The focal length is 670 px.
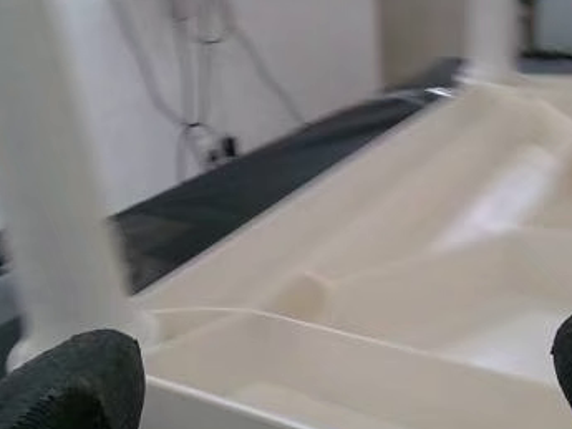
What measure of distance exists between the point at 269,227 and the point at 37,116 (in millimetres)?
160

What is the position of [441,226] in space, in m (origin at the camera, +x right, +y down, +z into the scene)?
(0.089, 0.007, 0.380)

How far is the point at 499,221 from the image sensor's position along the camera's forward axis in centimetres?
36.1

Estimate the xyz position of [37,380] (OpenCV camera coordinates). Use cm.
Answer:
(-2.9, 2.0, 7.8)

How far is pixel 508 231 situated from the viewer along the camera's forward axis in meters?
0.313

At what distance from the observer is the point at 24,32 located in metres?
0.222

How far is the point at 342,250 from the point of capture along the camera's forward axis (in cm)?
33.7

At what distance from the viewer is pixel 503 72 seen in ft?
2.013

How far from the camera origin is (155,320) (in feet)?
0.874

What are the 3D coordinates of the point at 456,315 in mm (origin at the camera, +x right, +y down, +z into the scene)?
(75, 45, 291)

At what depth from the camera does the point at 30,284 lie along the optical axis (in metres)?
0.230

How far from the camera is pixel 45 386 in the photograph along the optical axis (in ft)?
0.253

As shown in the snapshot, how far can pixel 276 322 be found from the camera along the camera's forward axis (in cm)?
24.5
